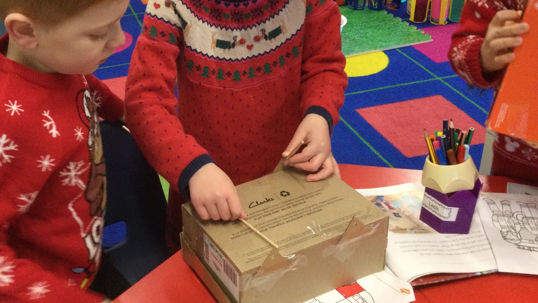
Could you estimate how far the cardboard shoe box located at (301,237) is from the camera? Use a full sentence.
The scene depth at the cardboard shoe box located at (301,237) is 110.6 cm.
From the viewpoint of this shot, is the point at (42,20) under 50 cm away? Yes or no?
No
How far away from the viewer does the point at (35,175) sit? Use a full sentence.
From the look of it, the point at (35,175) is 111.6 cm from the camera.
